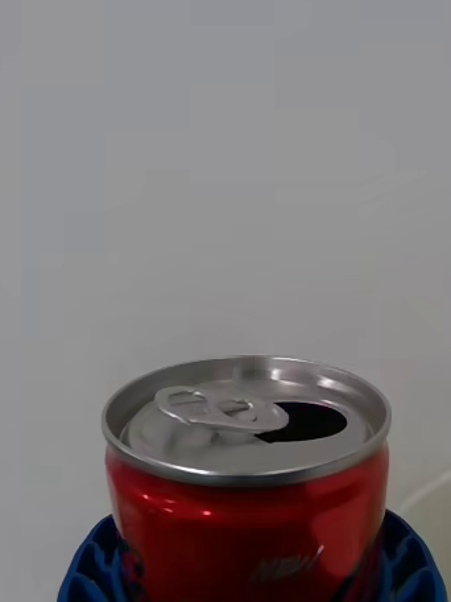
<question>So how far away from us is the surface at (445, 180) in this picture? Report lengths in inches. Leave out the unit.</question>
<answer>12.1</answer>
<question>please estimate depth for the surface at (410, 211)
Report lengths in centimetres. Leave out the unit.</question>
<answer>31.7</answer>
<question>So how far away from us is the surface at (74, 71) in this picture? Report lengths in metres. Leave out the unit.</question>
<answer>0.377</answer>
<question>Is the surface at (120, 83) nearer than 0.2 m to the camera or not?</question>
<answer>No</answer>
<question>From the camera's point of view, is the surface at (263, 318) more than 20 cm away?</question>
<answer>Yes</answer>
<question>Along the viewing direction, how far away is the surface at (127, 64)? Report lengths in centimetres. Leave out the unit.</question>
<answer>36.4</answer>
